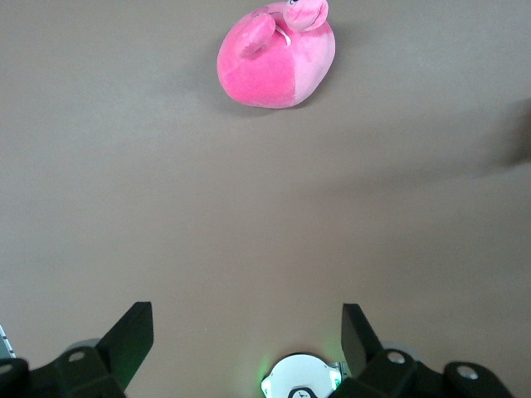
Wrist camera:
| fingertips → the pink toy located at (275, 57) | 37.1 centimeters |
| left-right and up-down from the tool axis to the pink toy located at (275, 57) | 2.0 centimeters to the right; 23.3 centimeters up |
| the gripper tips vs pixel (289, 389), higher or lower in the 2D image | higher |
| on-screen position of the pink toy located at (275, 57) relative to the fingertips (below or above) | above |
